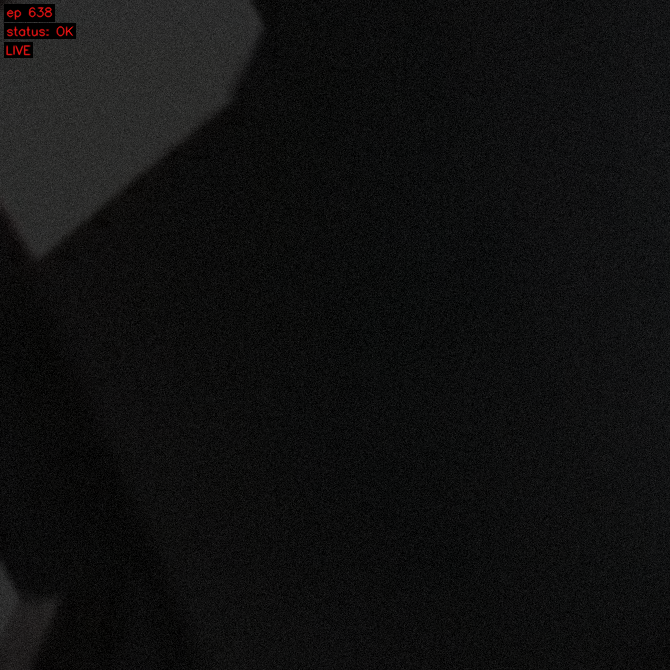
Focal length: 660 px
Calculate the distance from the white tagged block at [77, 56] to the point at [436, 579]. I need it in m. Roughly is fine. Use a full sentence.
The point at [436, 579] lies at a distance from the white tagged block at [77, 56] of about 0.11 meters.

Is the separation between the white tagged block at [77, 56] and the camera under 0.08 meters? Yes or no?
no

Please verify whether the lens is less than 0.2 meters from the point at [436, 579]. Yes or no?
yes

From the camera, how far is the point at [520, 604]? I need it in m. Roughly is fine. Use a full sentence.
Looking through the camera, the point at [520, 604] is about 0.16 meters away.

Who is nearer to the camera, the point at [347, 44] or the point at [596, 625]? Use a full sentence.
Of the point at [347, 44] and the point at [596, 625], the lower depth value goes to the point at [347, 44].

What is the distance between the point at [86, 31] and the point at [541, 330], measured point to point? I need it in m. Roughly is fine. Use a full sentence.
The real-world distance between the point at [86, 31] and the point at [541, 330] is approximately 0.10 meters.

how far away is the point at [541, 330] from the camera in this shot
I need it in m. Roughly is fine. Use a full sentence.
The image puts the point at [541, 330] at a depth of 0.15 meters.

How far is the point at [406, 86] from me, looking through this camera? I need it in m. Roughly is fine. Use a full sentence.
The camera sees the point at [406, 86] at a depth of 0.14 meters.

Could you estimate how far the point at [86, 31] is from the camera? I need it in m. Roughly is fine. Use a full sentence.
The point at [86, 31] appears at a camera distance of 0.10 meters.

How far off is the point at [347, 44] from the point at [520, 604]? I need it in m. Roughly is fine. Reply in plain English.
Straight-line distance, the point at [520, 604] to the point at [347, 44]: 0.09 meters.

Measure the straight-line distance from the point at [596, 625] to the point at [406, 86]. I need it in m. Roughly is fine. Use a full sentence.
The direct distance between the point at [596, 625] and the point at [406, 86] works out to 0.09 meters.

